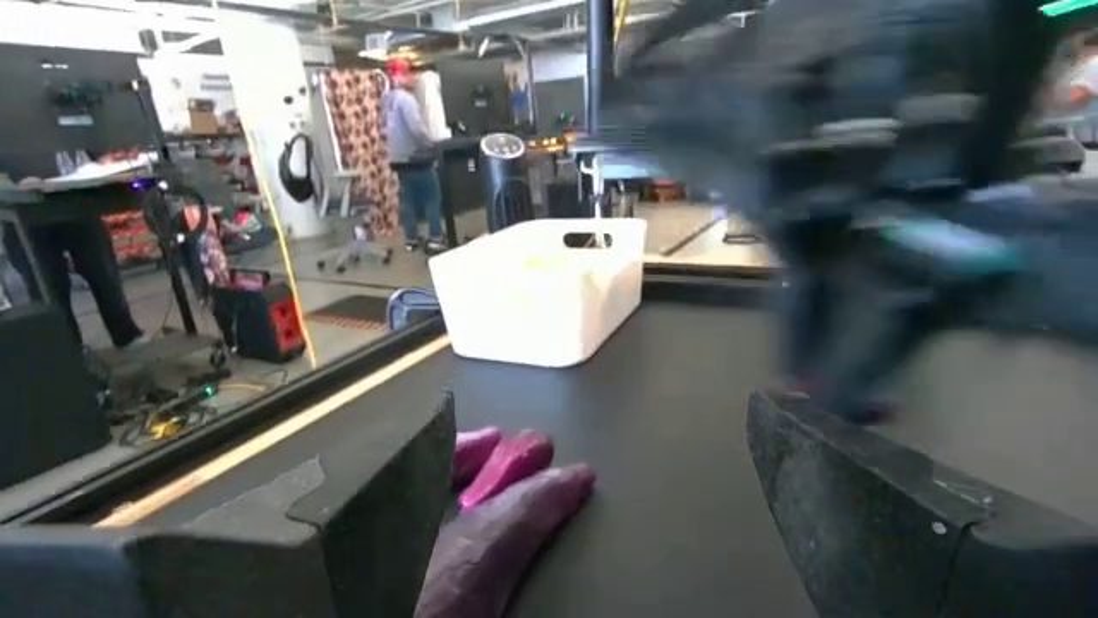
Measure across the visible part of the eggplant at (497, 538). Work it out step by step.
Actual size ≈ 3.9 cm
Opposite edges: (462, 512), (530, 562)
Apparent size = √((530 - 462)² + (562 - 512)²) = 84 px
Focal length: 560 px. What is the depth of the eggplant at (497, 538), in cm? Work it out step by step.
Distance = focal length · actual size / apparent size = 560 · 3.9 / 84 = 26.0 cm
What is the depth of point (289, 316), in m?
2.740
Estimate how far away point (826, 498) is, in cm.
8.1
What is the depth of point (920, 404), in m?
0.336
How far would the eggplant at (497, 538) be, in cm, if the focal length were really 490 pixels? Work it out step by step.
Distance = focal length · actual size / apparent size = 490 · 3.9 / 84 = 22.8 cm
